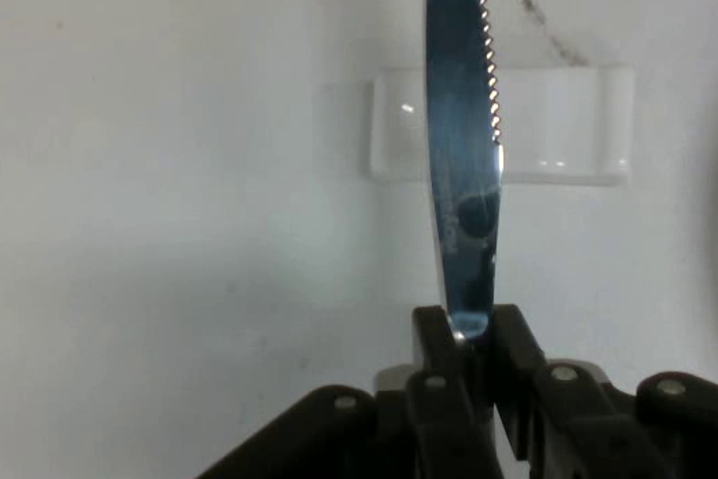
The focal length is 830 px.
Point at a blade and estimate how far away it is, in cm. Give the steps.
Location: (461, 80)
Endpoints: (428, 135), (498, 131)
Apparent size = √((498 - 428)² + (135 - 131)²) = 70 px
Real size ≈ 1.5 cm
Distance from the camera = focal length × real size / apparent size = 830 × 1.5 / 70 = 17.8 cm
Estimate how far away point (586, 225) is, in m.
0.254
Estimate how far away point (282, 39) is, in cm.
27.6
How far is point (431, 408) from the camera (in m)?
0.136
